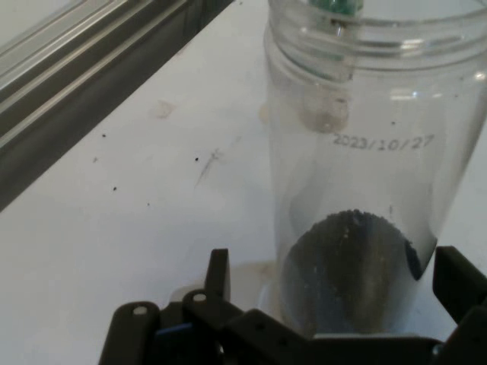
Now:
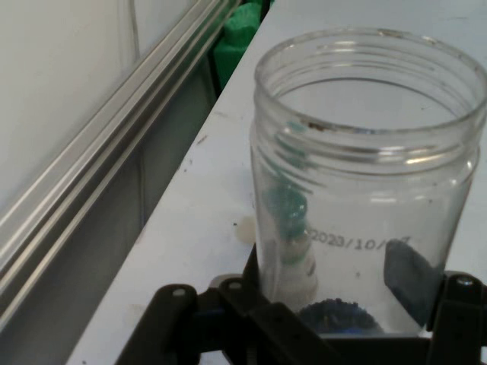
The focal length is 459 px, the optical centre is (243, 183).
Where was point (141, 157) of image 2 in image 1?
[202, 21]
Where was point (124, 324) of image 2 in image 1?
[148, 115]
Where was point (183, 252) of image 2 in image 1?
[219, 70]
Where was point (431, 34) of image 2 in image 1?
out of view
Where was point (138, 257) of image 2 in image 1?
[174, 67]
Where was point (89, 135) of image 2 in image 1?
out of view
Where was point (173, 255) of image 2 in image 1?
[208, 70]
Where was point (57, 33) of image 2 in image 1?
out of view
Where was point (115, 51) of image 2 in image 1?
out of view
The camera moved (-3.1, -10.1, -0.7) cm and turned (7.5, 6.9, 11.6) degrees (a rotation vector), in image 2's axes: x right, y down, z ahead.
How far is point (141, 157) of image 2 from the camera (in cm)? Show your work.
Same point in image 1: (202, 21)
Lens distortion: small
With the camera's turn undone = (202, 21) rotated by (-7.5, -6.9, -11.6) degrees = (123, 100)
Disparity in y = 100 − 157 = -57 px
Pixels from centre = 100 − 183 = -83 px
Depth = (focal length × move down − pixels from centre × move ahead) / disparity = (459 × (-10.1) − (-83) × (-0.7)) / (-57) = (-4635.9 − 58.1) / (-57) = -4694 / (-57) = 82.4 cm
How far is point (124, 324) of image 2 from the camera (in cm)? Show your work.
Same point in image 1: (148, 115)
Lens distortion: small
With the camera's turn undone = (148, 115) rotated by (-7.5, -6.9, -11.6) degrees = (84, 201)
Disparity in y = 201 − 324 = -123 px
Pixels from centre = 201 − 183 = 18 px
Depth = (focal length × move down − pixels from centre × move ahead) / disparity = (459 × (-10.1) − 18 × (-0.7)) / (-123) = (-4635.9 − (-12.6)) / (-123) = -4623.3 / (-123) = 37.6 cm
